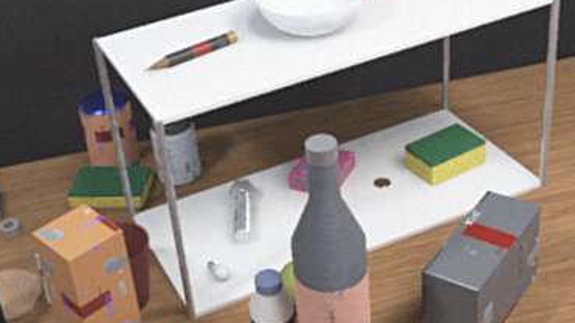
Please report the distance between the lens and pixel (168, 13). 1.666 m.
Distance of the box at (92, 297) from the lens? 1.001 m.
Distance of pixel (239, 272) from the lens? 1.217 m.
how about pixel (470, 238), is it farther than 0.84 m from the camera Yes.
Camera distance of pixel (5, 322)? 1.136 m.
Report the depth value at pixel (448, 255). 1.060 m.
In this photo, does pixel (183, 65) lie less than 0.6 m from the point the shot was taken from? No.
